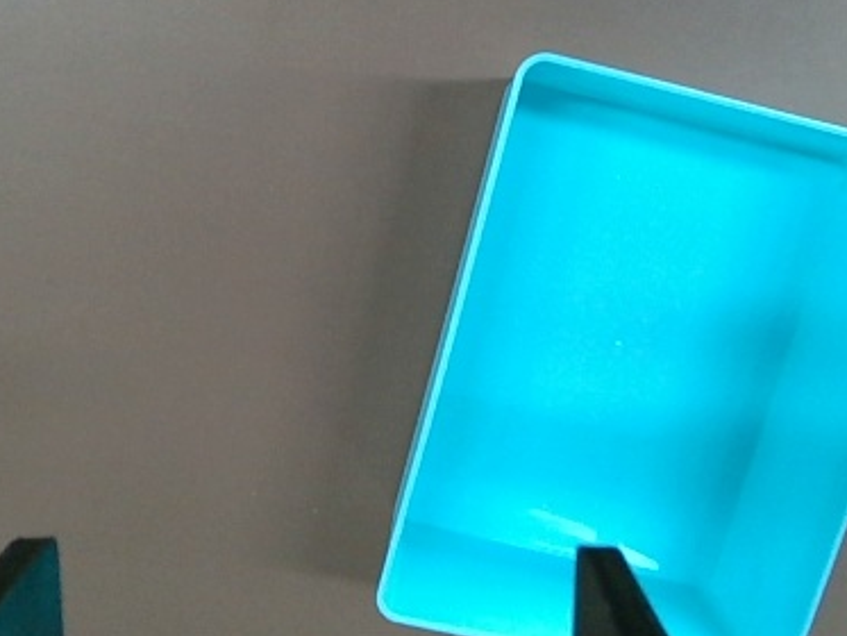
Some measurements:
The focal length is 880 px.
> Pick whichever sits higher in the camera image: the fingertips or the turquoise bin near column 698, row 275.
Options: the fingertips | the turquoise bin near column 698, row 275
the turquoise bin near column 698, row 275
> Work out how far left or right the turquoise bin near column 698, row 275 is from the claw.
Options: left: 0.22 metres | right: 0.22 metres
right: 0.22 metres
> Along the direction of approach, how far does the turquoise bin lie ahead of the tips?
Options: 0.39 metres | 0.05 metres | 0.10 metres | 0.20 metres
0.39 metres
